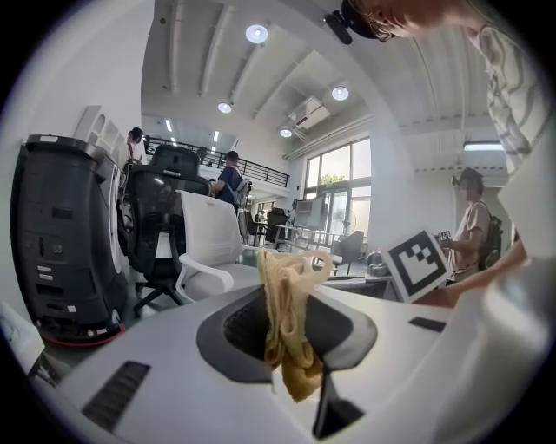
the spot at pixel <330, 182> camera range:
5.24m
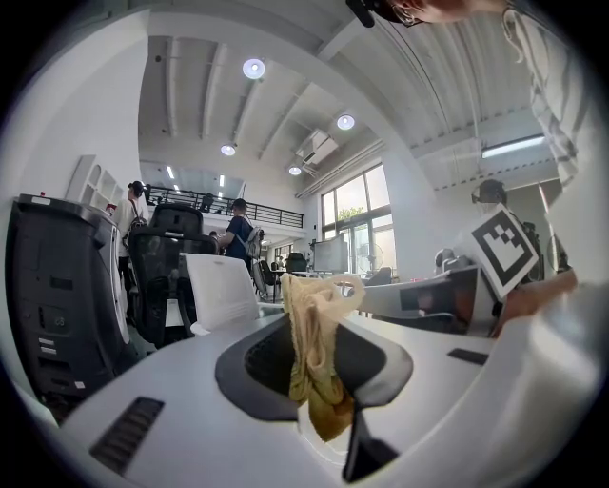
the spot at pixel <287, 132> camera range:
4.77m
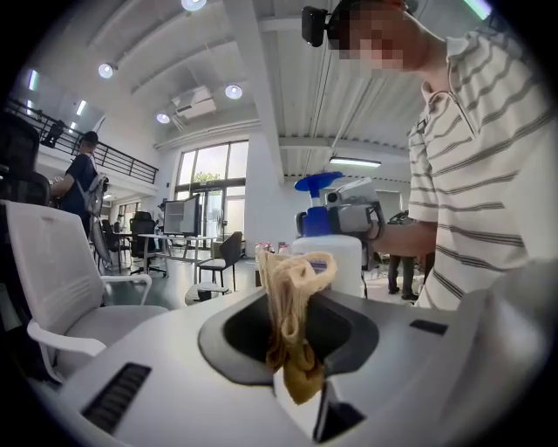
the spot at pixel <321, 145> camera range:
2.22m
